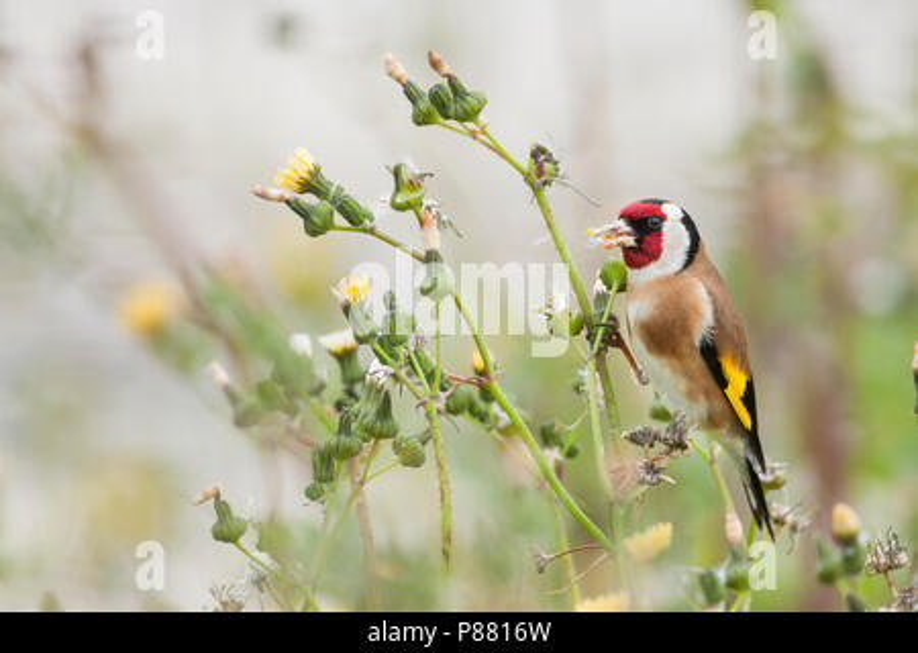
(1) What distance separates the european goldfinch from the camera?
Solution: Approx. 593 millimeters.
(2) Looking at this picture, how long is the european goldfinch?
Solution: Approx. 118 millimeters.
